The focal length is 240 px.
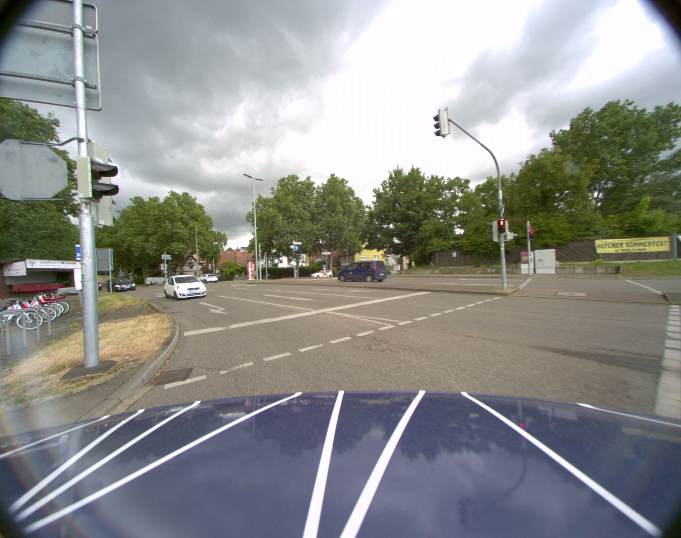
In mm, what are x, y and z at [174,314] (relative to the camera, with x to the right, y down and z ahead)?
(-7195, 1848, 10252)

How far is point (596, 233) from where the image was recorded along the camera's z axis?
60.8 feet

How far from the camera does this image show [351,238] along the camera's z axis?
46.6 m

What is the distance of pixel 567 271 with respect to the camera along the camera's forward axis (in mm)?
17091

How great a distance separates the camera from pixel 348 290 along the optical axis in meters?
15.5

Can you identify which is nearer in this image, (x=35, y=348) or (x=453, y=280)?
(x=35, y=348)

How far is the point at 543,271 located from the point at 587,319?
14.4 meters

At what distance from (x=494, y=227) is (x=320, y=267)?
4851cm

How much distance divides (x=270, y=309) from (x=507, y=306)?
9.21 m

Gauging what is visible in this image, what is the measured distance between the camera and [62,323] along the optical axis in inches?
378

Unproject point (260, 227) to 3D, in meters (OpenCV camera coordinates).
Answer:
(-17.16, -9.34, 50.49)

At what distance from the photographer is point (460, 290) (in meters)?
12.3

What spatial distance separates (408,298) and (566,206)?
17.6m

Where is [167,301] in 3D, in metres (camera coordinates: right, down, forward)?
(-11.08, 1.87, 15.20)

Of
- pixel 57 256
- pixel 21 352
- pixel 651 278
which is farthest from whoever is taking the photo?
pixel 57 256

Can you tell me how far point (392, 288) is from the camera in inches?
566

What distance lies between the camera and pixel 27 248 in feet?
62.0

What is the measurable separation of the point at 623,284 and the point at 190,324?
20.2 metres

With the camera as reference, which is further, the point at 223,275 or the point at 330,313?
the point at 223,275

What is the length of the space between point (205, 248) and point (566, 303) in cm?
5524

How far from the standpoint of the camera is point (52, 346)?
6.12 meters

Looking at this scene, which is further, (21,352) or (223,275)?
(223,275)

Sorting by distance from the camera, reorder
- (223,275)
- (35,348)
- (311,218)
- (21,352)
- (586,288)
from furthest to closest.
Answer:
(223,275)
(311,218)
(586,288)
(35,348)
(21,352)
